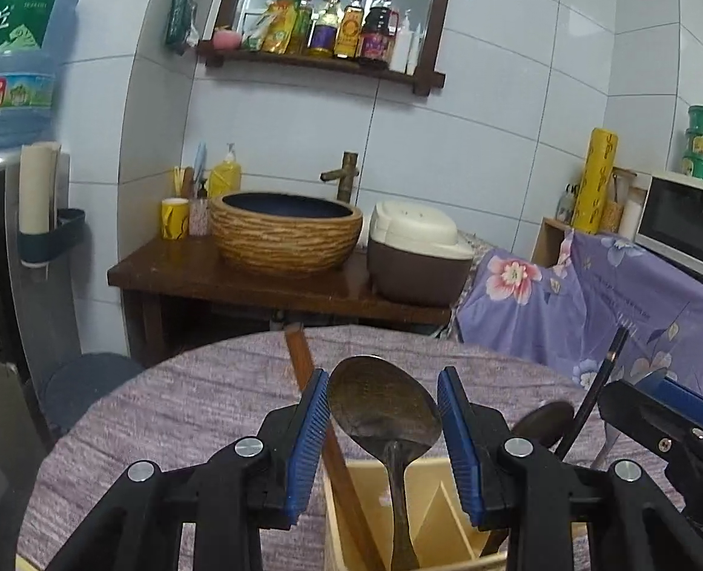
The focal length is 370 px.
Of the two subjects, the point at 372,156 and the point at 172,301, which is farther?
the point at 372,156

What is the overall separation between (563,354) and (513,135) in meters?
0.755

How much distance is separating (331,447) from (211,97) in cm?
115.4

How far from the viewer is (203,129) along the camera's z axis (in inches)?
40.84

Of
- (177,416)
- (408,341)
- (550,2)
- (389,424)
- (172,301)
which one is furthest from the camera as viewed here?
(550,2)

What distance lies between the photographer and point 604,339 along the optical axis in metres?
0.832

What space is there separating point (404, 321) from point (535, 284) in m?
0.322

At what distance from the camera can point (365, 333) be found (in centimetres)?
63.2

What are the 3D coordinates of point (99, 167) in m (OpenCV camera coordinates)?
(-0.588, -0.266, 0.682)

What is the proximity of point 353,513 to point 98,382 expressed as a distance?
2.714 ft

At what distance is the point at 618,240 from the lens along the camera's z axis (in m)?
0.870

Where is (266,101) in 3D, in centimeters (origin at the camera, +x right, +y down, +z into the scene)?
(-27.1, -56.3, 102.8)

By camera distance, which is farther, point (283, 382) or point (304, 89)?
point (304, 89)

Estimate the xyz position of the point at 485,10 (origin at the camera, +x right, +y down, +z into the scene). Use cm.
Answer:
(42.8, -93.3, 94.1)

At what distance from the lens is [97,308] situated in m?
0.801

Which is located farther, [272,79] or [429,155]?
[429,155]

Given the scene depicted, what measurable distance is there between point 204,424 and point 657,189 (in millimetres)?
1199

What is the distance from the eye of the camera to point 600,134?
92.4 cm

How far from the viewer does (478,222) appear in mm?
1224

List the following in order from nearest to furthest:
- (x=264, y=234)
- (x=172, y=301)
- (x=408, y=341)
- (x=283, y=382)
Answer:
(x=283, y=382) < (x=408, y=341) < (x=264, y=234) < (x=172, y=301)

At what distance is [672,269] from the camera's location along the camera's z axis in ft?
2.192

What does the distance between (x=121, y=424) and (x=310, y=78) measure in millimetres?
1044

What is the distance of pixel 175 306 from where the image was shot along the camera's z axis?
87.1 cm
